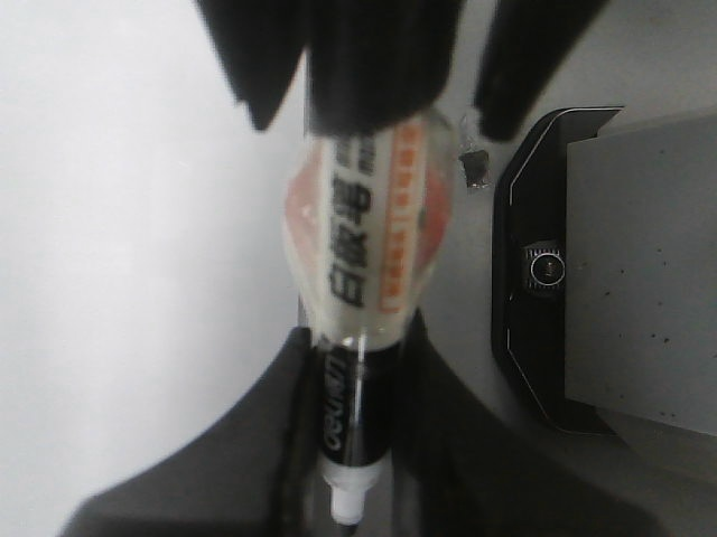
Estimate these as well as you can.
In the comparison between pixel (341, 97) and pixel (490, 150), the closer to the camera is pixel (341, 97).
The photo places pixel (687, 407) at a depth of 55.8 cm.
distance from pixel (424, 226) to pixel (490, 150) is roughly 96.0 cm
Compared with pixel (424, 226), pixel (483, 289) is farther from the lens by 90.8 cm.
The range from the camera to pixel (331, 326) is 10.4 cm.
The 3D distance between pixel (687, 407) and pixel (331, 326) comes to 58.3 cm.
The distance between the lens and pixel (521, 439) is 8.2 cm.
